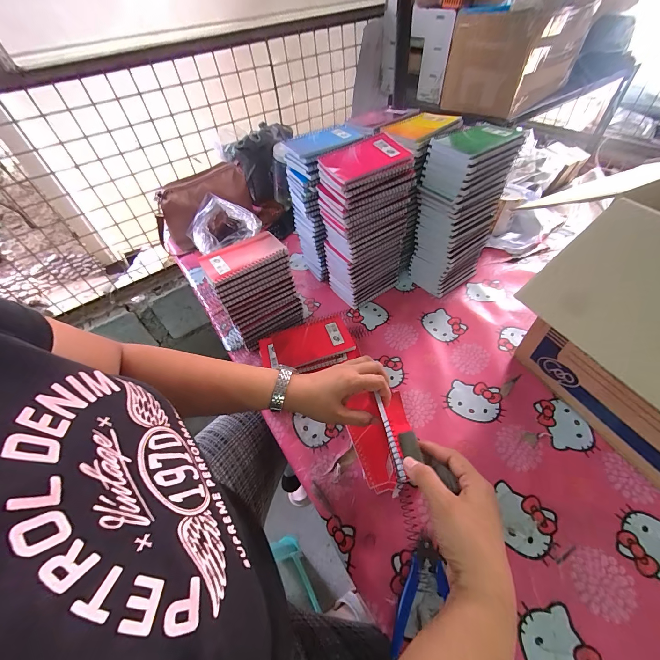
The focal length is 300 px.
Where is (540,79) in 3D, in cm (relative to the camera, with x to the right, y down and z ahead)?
(61.8, -73.5, 88.3)

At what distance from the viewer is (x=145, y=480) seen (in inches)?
8.07

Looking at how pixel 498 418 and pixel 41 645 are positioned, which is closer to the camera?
pixel 41 645

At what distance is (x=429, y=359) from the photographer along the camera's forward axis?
0.560 m

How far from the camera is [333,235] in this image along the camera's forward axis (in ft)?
1.864

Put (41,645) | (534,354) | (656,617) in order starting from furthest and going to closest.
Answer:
(534,354) → (656,617) → (41,645)

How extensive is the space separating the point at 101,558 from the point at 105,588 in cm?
1.5

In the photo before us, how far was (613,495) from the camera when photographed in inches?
15.62

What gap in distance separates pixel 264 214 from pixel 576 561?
3.269 feet

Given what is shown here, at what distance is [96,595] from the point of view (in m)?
0.145

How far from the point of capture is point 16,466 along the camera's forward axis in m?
0.160

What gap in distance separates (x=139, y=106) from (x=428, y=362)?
36.89 inches

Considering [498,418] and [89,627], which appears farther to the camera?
[498,418]

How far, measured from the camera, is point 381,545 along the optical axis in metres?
0.380

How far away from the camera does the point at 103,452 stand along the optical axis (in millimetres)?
200

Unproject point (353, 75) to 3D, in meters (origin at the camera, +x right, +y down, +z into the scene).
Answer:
(0.082, -0.903, 1.068)

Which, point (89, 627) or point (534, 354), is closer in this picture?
point (89, 627)

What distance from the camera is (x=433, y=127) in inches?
21.87

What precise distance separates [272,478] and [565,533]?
41.6cm

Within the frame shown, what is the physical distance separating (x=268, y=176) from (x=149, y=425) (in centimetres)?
91.7

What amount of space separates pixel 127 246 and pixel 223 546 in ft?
3.344

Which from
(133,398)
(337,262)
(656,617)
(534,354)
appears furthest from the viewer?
(337,262)

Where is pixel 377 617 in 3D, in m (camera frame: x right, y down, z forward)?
(0.054, 0.327, 0.342)
